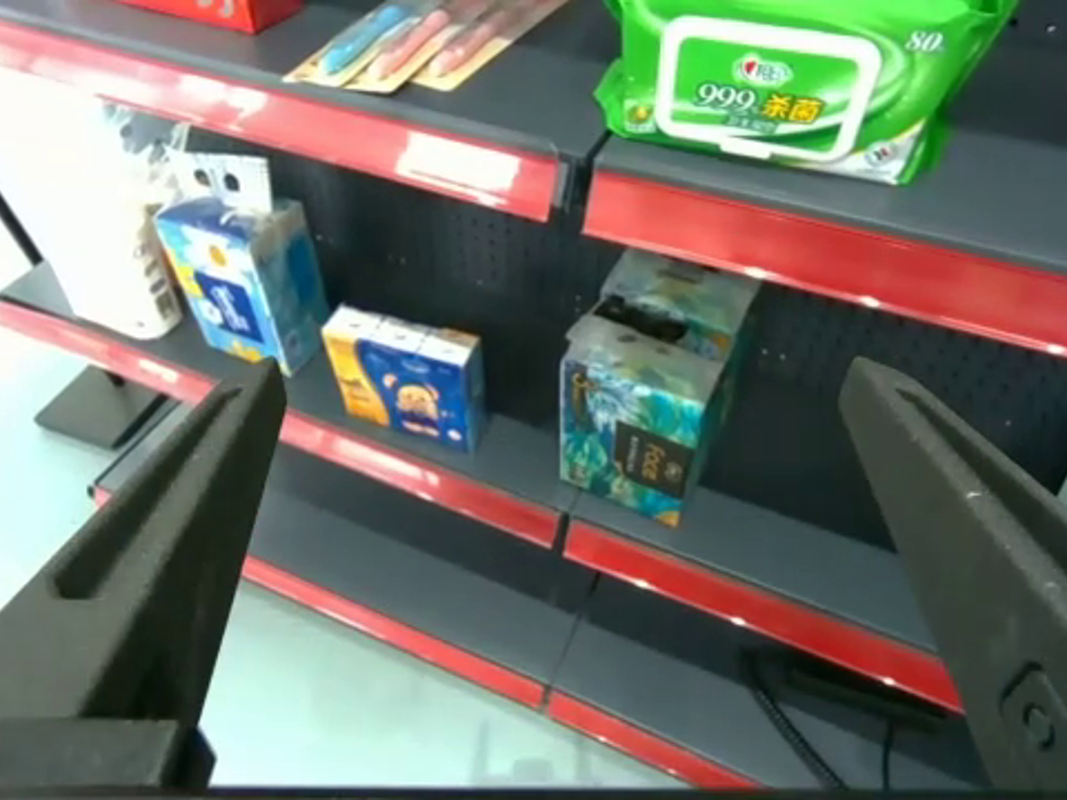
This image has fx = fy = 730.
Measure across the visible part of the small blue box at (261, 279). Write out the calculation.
Actual size ≈ 15.5 cm
Edge pixels: (189, 301), (317, 264)
Size in the image = sqrt((317 - 189)^2 + (301 - 264)^2) = 133 px
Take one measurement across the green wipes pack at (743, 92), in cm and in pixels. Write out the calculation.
Actual size ≈ 21.1 cm
Edge pixels: (596, 92), (952, 92)
Size in the image = 952 - 596 = 356 px
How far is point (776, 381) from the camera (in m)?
0.843
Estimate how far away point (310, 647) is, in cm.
116.7
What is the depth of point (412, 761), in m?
1.062
